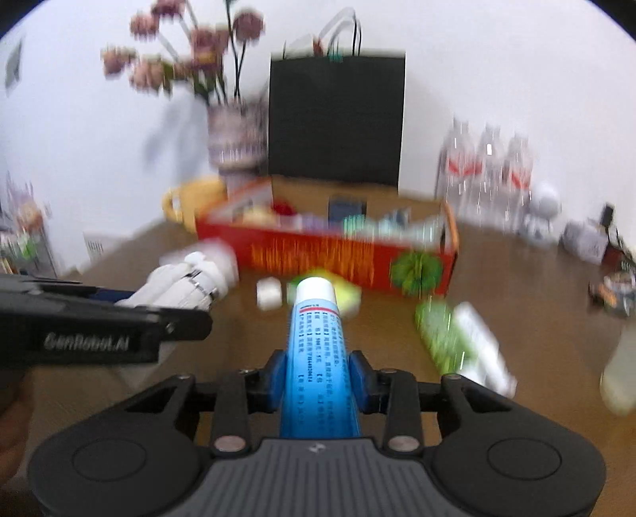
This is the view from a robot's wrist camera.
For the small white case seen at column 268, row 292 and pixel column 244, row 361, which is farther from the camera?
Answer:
The small white case seen at column 268, row 292
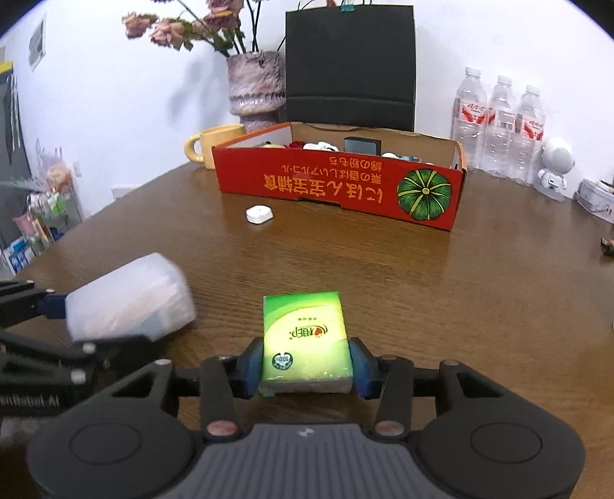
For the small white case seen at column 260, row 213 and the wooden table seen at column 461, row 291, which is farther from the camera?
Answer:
The small white case
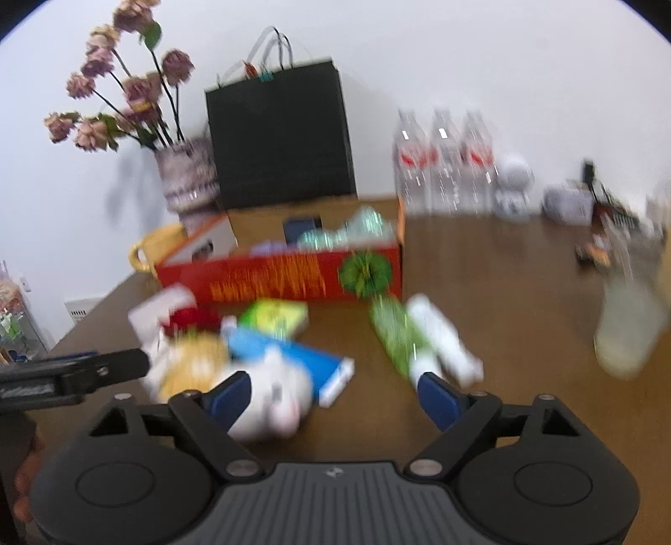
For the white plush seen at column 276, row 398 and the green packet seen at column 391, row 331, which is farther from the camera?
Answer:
The green packet
